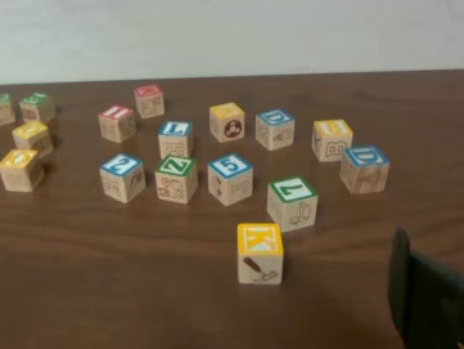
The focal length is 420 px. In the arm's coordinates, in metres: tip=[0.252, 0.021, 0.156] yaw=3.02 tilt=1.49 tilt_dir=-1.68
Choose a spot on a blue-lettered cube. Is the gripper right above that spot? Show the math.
Blue-lettered cube: at (365, 164)
Going straight down, the gripper lands: below the image
Error right in the image ≈ 0.153 m
Error up in the image ≈ 0.239 m
Image right, in the arm's axes = (cos(yaw), sin(yaw)) = (cos(3.02), sin(3.02)) = (-0.993, 0.121)
Image up, in the arm's axes = (-sin(yaw), cos(yaw)) = (-0.121, -0.993)
Move = error right × image right + error up × image up = 0.153 × (-0.993, 0.121) + 0.239 × (-0.121, -0.993) = (-0.181, -0.219) m
Target = tip + move = (0.252, 0.021) + (-0.181, -0.219) = (0.071, -0.198) m
Distance to move = √((-0.181)² + (-0.219)²) = 0.284 m
Lined up (within 0.02 m)? 0.284 ≥ 0.02, so no
